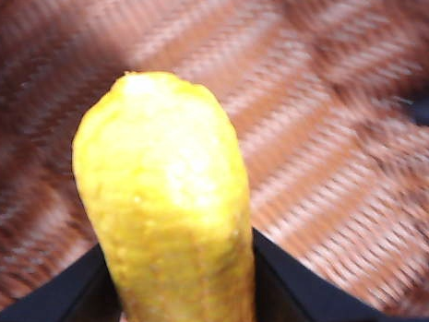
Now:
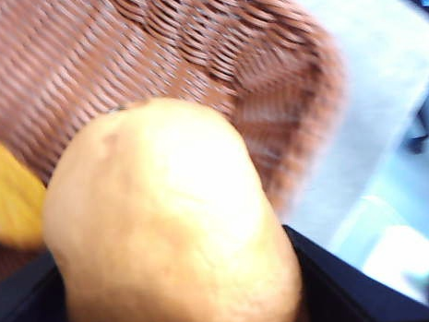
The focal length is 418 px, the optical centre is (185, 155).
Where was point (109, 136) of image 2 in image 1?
moved
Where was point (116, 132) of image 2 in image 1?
moved
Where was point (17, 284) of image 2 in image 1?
on the gripper
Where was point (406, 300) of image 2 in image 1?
on the gripper
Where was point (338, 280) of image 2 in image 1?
on the gripper
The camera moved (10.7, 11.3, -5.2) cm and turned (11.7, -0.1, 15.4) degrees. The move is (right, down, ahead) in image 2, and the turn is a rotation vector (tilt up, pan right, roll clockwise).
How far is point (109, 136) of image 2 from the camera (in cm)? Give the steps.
Match in image 1: it moved, so can't triangulate
Depth ≈ 9.5 cm
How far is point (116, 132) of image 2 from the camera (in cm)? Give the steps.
Match in image 1: it moved, so can't triangulate
Depth ≈ 9.5 cm
